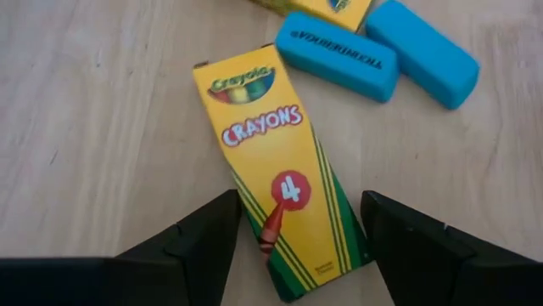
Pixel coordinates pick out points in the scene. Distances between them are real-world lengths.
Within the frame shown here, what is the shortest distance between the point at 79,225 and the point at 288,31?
0.108 m

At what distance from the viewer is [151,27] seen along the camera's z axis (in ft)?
0.378

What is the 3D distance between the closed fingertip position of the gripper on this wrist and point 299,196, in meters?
0.012

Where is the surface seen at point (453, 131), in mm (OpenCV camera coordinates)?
(72, -9, 108)

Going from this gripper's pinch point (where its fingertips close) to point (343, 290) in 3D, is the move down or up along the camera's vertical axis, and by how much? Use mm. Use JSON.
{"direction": "down", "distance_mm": 30}

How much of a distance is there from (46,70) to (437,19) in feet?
0.541

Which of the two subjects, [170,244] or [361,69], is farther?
[361,69]

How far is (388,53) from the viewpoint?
11.0cm

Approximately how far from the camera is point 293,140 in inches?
4.02

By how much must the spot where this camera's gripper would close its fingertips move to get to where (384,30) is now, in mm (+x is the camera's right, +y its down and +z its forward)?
(35, -69, 2)

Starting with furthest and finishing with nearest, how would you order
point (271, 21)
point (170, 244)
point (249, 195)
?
point (271, 21) → point (249, 195) → point (170, 244)

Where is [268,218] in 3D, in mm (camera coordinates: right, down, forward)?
(-1, 22, 96)

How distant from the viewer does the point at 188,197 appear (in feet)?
0.340

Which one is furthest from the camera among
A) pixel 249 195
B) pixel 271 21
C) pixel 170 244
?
pixel 271 21

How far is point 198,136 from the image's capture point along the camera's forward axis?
0.356 feet

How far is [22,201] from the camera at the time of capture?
0.098 metres

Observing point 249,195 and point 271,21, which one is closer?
point 249,195

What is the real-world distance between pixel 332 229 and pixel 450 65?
80 mm

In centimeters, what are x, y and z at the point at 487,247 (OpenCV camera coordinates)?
(4.9, 2.1, 6.2)

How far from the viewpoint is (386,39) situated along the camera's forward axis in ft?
0.365

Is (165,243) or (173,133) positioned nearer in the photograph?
(165,243)

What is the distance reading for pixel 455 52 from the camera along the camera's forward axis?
0.109 metres

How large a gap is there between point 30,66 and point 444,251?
15.4 cm

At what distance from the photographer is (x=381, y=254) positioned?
0.091m

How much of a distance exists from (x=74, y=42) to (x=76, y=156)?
0.048 metres

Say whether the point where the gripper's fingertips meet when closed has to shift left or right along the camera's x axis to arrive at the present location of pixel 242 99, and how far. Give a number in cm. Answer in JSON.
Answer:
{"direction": "left", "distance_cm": 2.2}

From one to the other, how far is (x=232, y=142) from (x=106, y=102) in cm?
5.4
